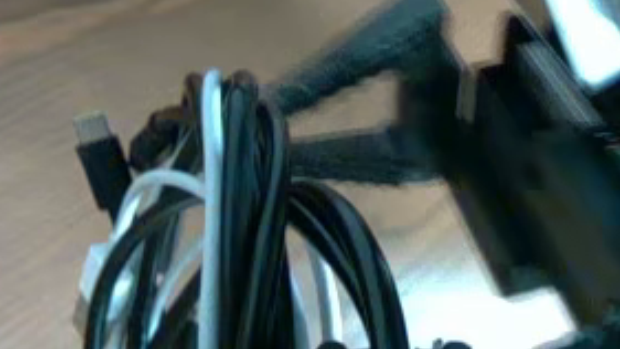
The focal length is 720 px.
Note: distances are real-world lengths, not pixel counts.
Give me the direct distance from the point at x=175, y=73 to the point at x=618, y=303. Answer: It comes to 30.3 cm.
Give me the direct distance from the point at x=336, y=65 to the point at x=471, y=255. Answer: It comes to 44.1 cm.
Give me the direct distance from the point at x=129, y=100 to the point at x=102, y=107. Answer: It comes to 1.6 cm.
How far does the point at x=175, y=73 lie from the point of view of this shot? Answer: It's about 39.6 cm away.
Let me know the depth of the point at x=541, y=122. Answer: Close to 18.4 cm.
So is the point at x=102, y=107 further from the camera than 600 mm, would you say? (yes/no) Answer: no
